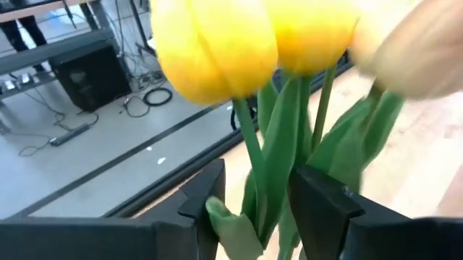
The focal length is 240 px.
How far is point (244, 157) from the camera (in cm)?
43.6
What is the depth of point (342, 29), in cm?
7.1
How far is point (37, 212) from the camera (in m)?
1.425
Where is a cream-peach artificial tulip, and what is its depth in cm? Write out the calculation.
Pixel: (412, 55)
Endpoints: (406, 14), (406, 97)
Span in the image = 97 - 14 = 83 px
Physical span ~ 2.5 cm
Distance = focal length * physical span / span in the image = 240 * 2.5 / 83 = 7.2 cm
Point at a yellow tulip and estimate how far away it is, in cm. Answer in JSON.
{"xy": [214, 36], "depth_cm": 6.0}
